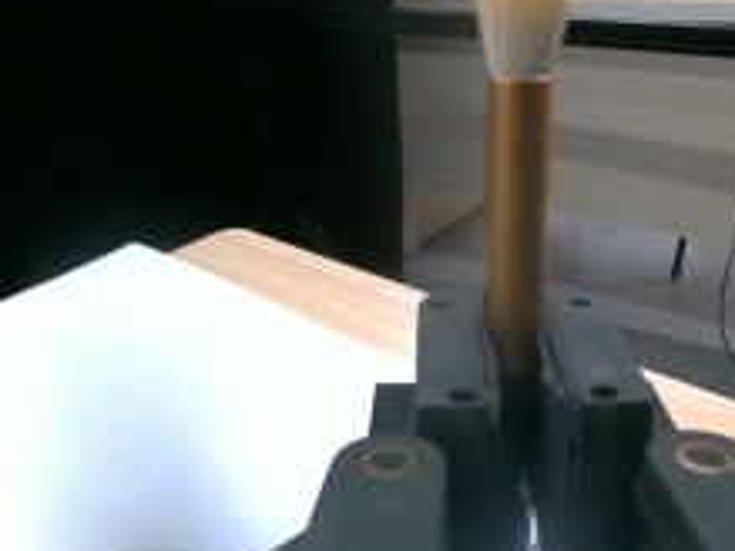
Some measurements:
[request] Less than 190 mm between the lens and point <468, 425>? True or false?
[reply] true
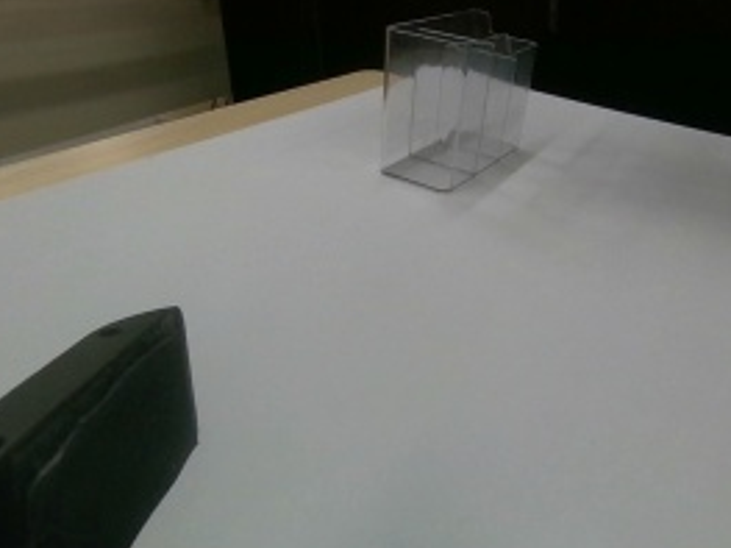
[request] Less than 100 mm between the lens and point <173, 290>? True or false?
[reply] false
